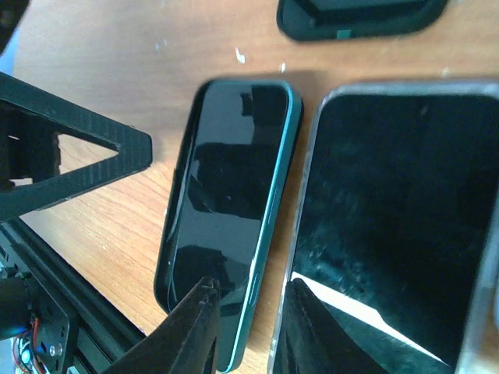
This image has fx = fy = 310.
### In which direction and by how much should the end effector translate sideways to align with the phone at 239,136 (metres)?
The arm's lateral step to align the jaws with the phone at 239,136 is 0.008 m left.

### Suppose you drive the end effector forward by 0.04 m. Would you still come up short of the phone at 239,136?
yes

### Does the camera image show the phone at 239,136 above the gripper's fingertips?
Yes.

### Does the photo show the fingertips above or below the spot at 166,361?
In the photo, the fingertips are above the spot at 166,361.

